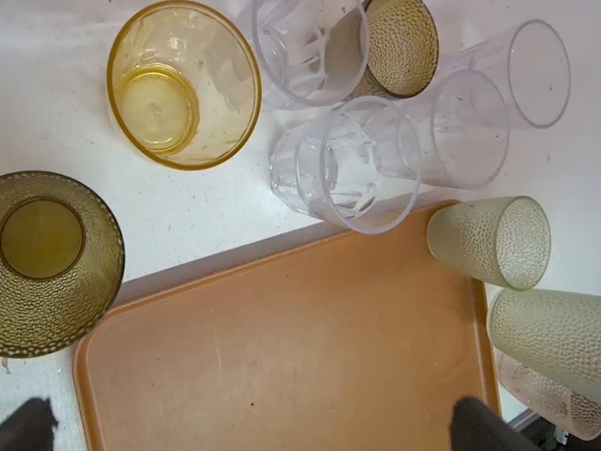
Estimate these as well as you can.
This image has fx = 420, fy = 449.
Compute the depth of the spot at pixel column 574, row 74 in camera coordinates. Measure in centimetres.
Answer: 54.9 centimetres
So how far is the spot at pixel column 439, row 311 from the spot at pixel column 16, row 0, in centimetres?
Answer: 43.0 centimetres
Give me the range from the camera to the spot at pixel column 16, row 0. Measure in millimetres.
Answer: 237 millimetres
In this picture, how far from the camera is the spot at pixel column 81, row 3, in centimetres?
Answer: 25.6 centimetres
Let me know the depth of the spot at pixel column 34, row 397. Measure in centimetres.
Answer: 26.3 centimetres
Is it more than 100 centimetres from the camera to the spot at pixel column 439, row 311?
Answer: No
